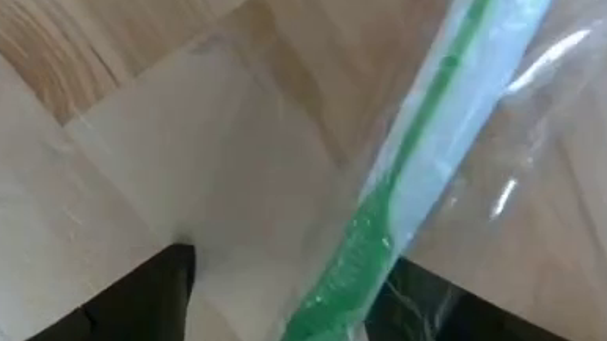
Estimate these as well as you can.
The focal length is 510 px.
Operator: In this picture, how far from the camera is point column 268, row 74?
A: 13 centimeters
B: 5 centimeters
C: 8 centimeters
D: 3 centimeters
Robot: C
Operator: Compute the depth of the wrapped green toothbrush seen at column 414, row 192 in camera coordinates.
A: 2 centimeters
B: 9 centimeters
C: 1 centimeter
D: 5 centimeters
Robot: B
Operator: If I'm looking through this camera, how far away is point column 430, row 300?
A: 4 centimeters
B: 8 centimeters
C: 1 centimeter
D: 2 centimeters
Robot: B
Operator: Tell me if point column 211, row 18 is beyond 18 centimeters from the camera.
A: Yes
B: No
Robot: B
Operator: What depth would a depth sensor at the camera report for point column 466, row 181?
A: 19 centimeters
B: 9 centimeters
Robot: B
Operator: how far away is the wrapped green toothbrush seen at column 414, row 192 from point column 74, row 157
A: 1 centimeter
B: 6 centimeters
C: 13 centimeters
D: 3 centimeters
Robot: B
